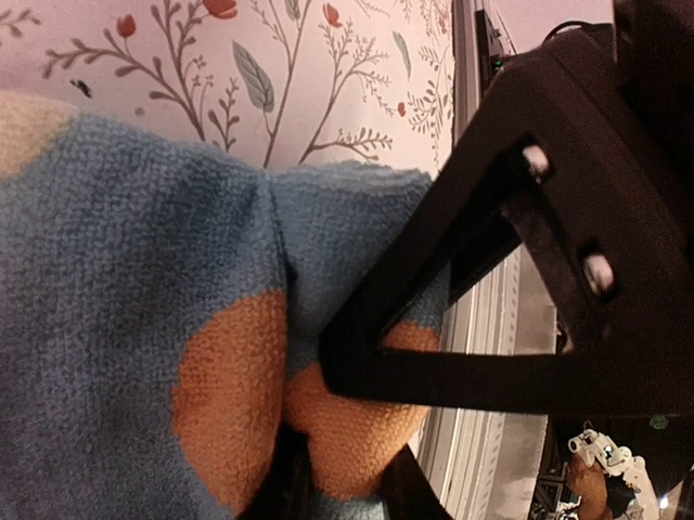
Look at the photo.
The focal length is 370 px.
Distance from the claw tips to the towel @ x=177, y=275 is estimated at 0.06 m.
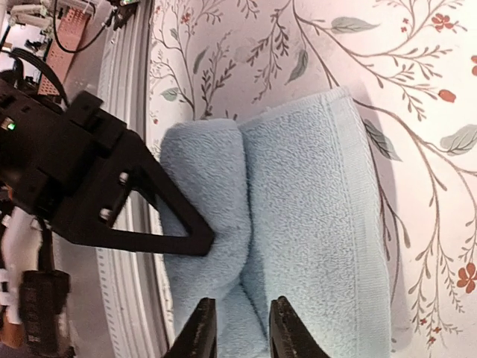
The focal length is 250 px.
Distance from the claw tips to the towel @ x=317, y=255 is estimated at 0.05 m.
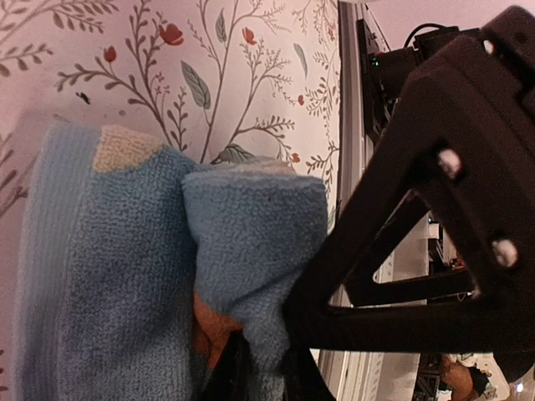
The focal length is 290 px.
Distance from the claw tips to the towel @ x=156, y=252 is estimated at 0.05 m.
